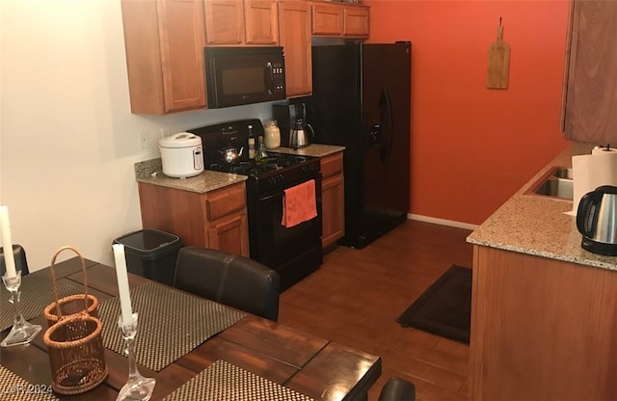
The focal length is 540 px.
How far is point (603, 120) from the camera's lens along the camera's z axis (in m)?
1.76

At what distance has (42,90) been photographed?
2.83m

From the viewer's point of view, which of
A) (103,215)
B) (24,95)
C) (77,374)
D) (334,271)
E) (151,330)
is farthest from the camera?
(334,271)

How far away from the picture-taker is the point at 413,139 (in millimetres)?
5141

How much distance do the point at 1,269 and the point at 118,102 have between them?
1411mm

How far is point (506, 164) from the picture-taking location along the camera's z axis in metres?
4.66

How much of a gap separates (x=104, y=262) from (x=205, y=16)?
1.64 metres

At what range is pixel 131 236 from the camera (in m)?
3.35

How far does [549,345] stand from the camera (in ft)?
6.78

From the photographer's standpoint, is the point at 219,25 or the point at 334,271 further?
the point at 334,271

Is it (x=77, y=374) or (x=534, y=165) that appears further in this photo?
(x=534, y=165)

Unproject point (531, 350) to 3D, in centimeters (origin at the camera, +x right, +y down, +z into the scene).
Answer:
(88, 59, 211)

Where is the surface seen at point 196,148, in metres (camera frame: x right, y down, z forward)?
(-0.71, -0.33, 3.39)

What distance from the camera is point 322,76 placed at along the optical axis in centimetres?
440

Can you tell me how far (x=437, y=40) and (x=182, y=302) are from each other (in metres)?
3.78

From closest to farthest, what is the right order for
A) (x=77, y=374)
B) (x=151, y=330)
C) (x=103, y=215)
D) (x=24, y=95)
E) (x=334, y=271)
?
(x=77, y=374), (x=151, y=330), (x=24, y=95), (x=103, y=215), (x=334, y=271)

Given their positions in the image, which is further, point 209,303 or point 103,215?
point 103,215

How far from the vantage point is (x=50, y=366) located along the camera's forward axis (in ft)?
4.60

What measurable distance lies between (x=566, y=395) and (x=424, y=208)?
325 centimetres

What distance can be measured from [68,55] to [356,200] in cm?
247

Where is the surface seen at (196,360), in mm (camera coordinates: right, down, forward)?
(-313, 444, 1492)

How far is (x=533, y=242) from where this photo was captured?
6.78 feet

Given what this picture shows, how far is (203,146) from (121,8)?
103cm
